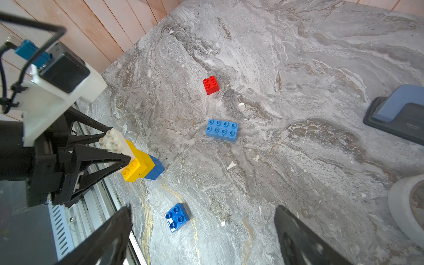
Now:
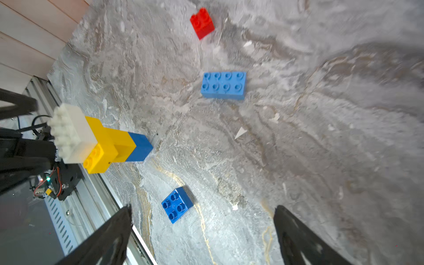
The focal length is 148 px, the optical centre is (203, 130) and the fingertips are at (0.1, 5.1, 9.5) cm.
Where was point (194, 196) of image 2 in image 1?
[191, 212]
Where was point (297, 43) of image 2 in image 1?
[273, 110]
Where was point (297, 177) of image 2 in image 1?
[269, 203]
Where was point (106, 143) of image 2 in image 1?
[140, 159]
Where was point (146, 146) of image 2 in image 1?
[160, 167]
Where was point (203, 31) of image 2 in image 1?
[211, 90]
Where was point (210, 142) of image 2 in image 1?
[208, 170]
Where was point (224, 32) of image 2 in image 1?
[225, 93]
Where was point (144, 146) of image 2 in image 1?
[158, 166]
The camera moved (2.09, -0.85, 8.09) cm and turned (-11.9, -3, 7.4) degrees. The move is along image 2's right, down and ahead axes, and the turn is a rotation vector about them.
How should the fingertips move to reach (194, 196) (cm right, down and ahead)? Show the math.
In image 1: (191, 212)
Lens distortion: small, but non-square pixels can throw off triangulation
Estimated depth ≈ 22.3 cm
Right of the camera ≈ -1.4 cm
Down from the camera ≈ 9.2 cm
From the fingertips = (right, down, depth) - fingertips = (-1.4, 9.2, 22.3) - (0.1, 5.1, 9.5) = (-1.5, 4.1, 12.8) cm
Would the fingertips close on that exact spot? no
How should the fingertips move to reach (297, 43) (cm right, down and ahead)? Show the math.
In image 1: (273, 110)
Lens distortion: small, but non-square pixels can throw off triangulation
Estimated depth ≈ 21.0 cm
Right of the camera ≈ 13.4 cm
Down from the camera ≈ -11.5 cm
From the fingertips = (right, down, depth) - fingertips = (13.4, -11.5, 21.0) - (0.1, 5.1, 9.5) = (13.3, -16.6, 11.5) cm
Would the fingertips close on that exact spot? no
